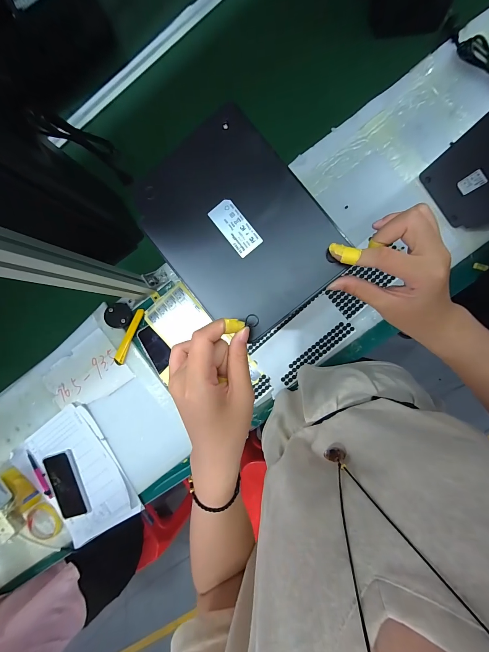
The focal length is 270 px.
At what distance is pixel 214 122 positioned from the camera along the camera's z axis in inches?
9.83

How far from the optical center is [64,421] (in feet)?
2.161

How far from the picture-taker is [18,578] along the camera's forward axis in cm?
70.3

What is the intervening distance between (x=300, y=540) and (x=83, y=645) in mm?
2249

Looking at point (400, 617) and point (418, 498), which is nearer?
point (400, 617)

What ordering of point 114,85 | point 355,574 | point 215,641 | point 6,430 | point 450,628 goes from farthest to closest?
point 6,430 → point 114,85 → point 215,641 → point 355,574 → point 450,628

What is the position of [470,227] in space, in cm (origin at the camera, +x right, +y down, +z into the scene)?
(44.4, -19.2, 52.2)

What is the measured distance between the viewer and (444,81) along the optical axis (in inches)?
21.03

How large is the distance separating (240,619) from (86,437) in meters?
0.578

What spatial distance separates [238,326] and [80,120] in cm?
74.7

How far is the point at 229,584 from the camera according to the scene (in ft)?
0.937

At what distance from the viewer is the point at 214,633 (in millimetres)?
221

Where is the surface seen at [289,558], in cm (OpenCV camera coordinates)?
(3.4, 17.7, 20.2)

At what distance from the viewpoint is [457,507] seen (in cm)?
17.2

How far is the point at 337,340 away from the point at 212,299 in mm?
407

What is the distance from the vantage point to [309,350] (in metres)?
0.584

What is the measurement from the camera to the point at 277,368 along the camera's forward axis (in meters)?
0.594

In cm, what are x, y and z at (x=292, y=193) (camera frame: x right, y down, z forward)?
(4.4, -12.2, 24.4)

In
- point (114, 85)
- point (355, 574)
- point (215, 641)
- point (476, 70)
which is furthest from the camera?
point (114, 85)

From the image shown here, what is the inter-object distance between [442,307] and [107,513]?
812 mm

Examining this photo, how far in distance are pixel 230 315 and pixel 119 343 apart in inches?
19.11
